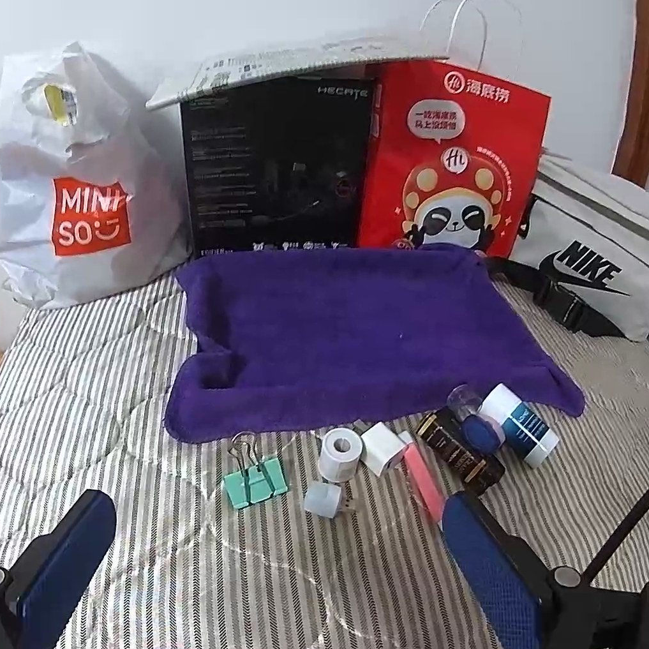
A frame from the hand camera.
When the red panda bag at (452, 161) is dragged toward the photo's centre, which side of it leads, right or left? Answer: left
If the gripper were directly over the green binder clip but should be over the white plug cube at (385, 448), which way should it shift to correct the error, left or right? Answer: right
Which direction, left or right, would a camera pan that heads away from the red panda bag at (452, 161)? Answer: left
